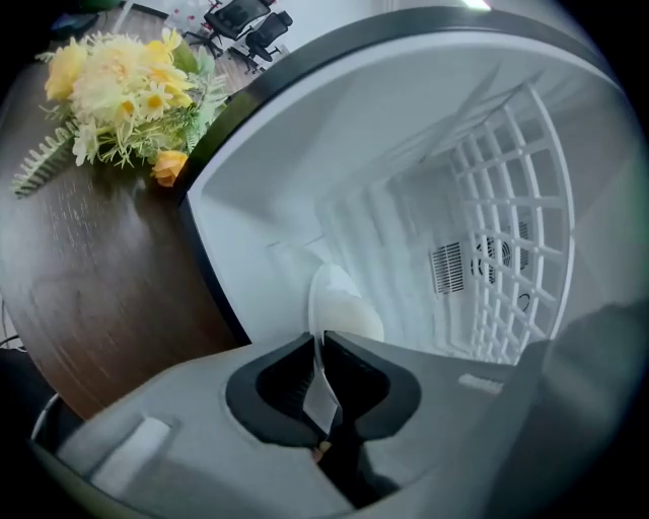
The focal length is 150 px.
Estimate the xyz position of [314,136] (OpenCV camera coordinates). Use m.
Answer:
(-0.004, -0.066, 0.070)

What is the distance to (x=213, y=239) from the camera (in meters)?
0.085

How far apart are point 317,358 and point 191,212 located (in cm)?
13.4

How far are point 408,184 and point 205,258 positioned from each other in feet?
0.855

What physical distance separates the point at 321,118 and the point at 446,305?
0.324 m

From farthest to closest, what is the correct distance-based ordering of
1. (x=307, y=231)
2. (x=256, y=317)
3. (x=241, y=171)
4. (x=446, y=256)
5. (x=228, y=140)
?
1. (x=446, y=256)
2. (x=307, y=231)
3. (x=256, y=317)
4. (x=241, y=171)
5. (x=228, y=140)

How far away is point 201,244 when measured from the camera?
0.083m

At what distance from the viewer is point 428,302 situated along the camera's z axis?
242 millimetres

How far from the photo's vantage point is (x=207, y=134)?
0.191 ft

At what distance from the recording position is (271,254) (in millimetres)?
123

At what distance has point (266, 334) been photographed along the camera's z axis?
0.330ft

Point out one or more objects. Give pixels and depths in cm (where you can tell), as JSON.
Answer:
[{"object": "wire shelf", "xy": [517, 202]}, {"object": "back vent", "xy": [446, 267], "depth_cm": 21.5}, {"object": "white plate", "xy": [340, 303]}]

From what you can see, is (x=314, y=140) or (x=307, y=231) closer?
(x=314, y=140)

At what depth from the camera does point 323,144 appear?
0.264 feet

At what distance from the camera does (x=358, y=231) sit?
0.249 meters

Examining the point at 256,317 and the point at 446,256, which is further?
the point at 446,256

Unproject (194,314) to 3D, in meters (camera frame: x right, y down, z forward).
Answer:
(-0.105, 0.046, 0.099)

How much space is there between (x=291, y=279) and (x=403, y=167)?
0.200 metres
